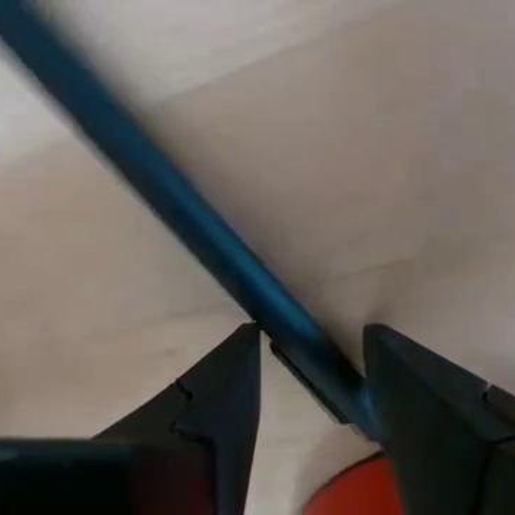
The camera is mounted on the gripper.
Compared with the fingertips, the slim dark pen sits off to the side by 1.2 inches left.
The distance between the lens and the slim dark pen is 3.7 inches.
